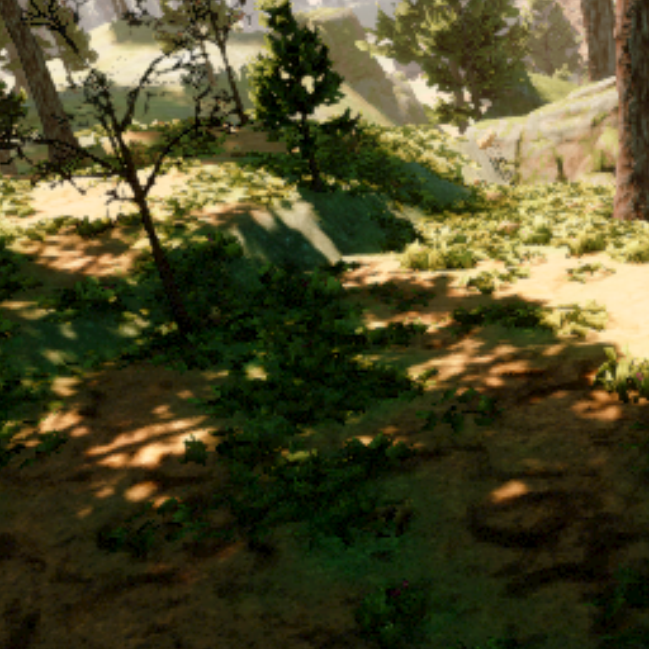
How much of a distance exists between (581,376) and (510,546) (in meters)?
2.98

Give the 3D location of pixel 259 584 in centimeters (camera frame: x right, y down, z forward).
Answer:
(-42, 186, 590)

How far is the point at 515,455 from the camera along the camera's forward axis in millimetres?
7002

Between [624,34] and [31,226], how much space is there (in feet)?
34.2

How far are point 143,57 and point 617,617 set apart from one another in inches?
2400

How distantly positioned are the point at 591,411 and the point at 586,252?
18.9ft

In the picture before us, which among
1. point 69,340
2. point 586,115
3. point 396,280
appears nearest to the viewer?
point 69,340

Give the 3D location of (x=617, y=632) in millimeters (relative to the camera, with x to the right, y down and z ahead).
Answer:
(1780, 1883, 4621)

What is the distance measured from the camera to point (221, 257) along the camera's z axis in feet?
43.8

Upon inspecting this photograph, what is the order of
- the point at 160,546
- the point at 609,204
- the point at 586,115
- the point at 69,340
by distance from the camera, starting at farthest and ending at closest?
the point at 586,115
the point at 609,204
the point at 69,340
the point at 160,546

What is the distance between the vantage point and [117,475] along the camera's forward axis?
7.91 meters

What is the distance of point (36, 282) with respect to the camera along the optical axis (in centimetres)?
1234

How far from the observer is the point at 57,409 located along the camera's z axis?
9796mm

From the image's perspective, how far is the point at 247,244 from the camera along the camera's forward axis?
13.8 metres

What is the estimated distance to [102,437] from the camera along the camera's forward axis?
8802 mm

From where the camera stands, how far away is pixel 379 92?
61665 mm

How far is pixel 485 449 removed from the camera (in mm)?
7200

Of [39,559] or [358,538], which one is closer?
[358,538]

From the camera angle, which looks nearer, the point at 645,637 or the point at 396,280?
the point at 645,637

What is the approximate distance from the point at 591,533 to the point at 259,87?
11056 millimetres

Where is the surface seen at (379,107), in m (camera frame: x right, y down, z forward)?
(4.45, -15.99, 61.33)

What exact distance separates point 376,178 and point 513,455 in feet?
39.6

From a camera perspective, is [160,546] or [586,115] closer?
[160,546]
